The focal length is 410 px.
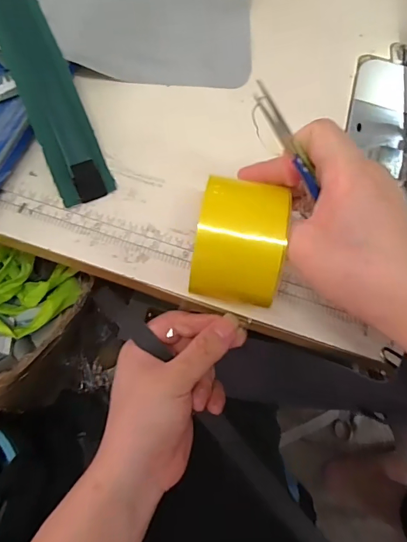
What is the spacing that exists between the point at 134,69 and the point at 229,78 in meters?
0.096

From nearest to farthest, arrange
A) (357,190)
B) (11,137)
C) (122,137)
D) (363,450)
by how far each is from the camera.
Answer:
(357,190) → (11,137) → (122,137) → (363,450)

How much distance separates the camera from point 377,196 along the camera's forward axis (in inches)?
9.05

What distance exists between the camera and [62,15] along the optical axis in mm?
346

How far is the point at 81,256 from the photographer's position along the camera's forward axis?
332 millimetres

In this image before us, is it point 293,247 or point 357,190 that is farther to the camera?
point 293,247

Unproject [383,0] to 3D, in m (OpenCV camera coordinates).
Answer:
(0.207, -0.313, 0.440)

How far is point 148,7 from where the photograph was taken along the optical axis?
1.248 ft

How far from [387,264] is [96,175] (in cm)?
23.3

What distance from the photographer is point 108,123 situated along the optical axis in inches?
14.07

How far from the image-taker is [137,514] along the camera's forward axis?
0.989 ft

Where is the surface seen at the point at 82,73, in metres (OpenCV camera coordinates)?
(-0.115, -0.189, 0.355)

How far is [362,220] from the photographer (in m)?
0.231

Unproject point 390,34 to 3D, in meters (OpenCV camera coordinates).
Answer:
(0.202, -0.259, 0.422)

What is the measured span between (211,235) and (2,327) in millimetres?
428

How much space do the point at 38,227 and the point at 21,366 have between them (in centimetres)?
29.2

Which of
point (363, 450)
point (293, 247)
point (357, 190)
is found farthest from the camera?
point (363, 450)

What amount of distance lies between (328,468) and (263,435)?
0.538m

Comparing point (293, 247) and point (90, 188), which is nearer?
point (293, 247)

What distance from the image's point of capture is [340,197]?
23.4 centimetres

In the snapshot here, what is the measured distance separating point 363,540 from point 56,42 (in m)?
1.113

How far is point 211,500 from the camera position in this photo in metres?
0.389

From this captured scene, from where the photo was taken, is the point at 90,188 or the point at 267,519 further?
the point at 267,519
